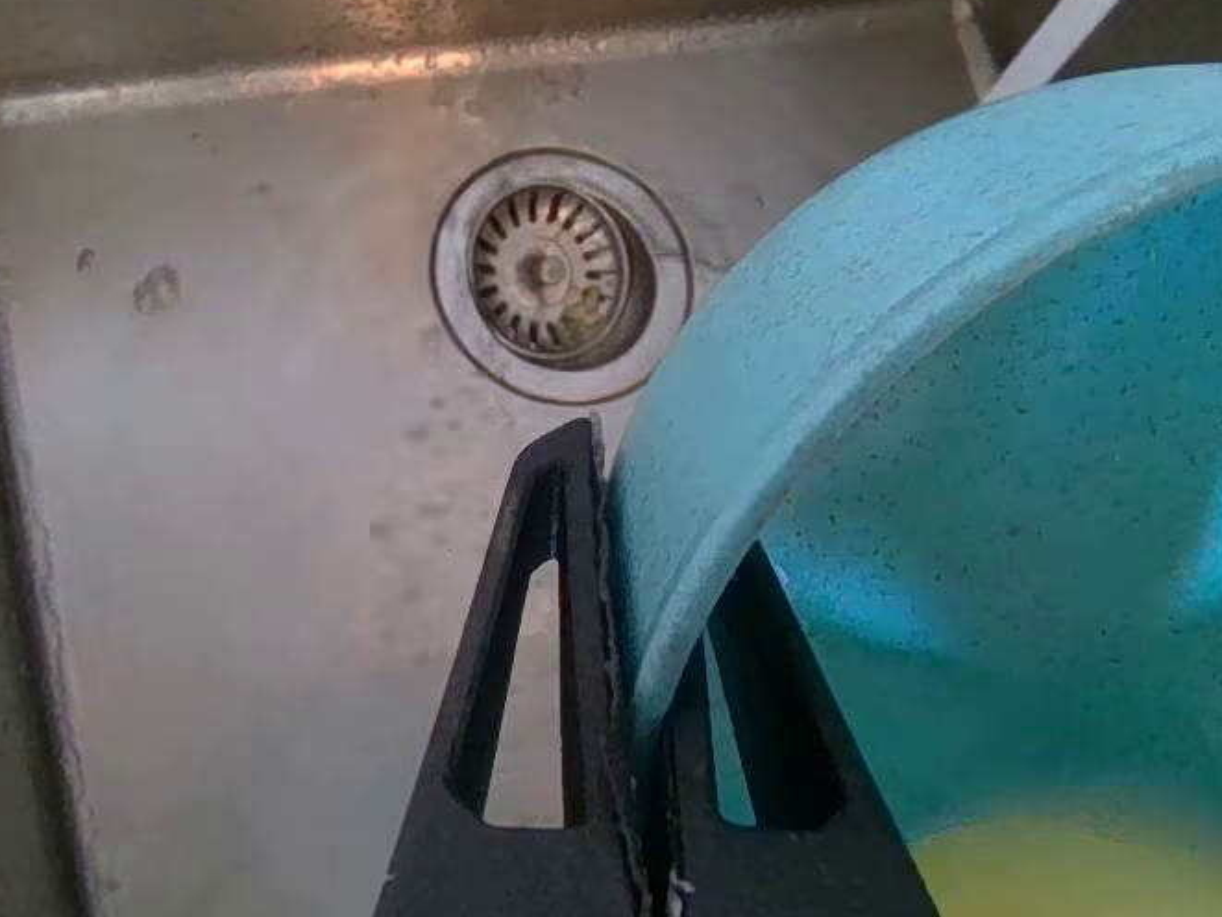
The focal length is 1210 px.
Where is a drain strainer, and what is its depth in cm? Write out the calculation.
Location: (557, 252)
Edge pixels: (491, 373), (626, 175)
Span in the image = sqrt((626 - 491)^2 + (373 - 175)^2) = 240 px
Real span ≈ 10.3 cm
Depth = focal length * real span / span in the image = 1210 * 10.3 / 240 = 51.9 cm
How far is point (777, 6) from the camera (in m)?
0.494
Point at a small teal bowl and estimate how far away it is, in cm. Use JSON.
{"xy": [1165, 400], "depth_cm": 15.5}
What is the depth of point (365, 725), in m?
0.452
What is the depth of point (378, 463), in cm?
47.6
